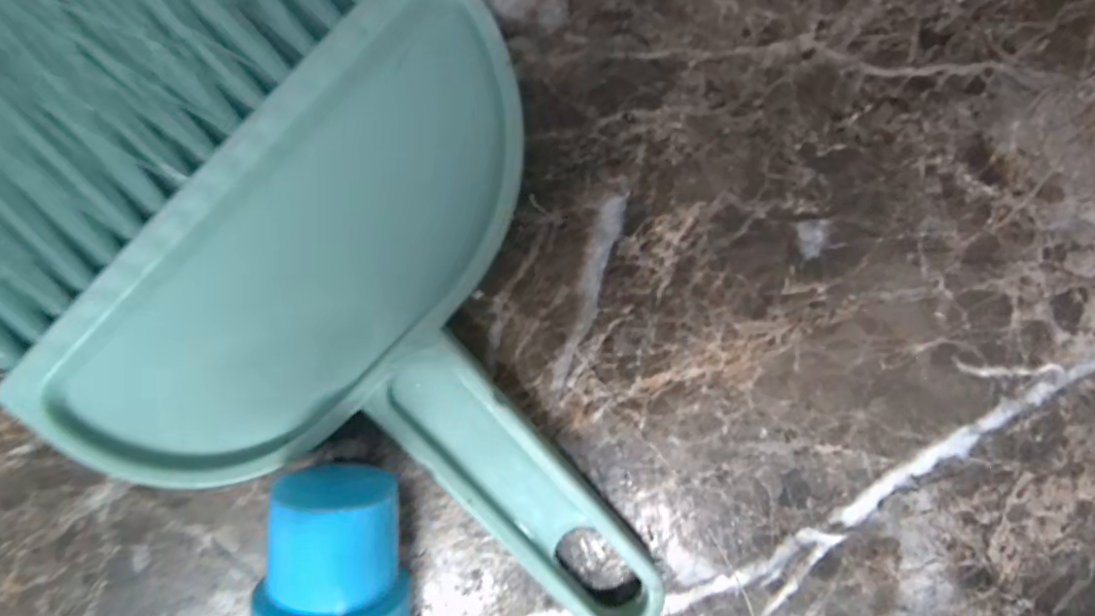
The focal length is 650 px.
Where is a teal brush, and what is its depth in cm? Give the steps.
Position in the image: (150, 118)
Edges: (93, 467), (497, 35)
Span in pixels = sqrt((497 - 93)^2 + (467 - 35)^2) = 591 px
True span: about 11.8 cm
Depth = focal length * true span / span in pixels = 650 * 11.8 / 591 = 13.0 cm
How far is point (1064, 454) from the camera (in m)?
0.158
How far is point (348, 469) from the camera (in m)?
0.137
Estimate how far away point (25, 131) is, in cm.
12.8
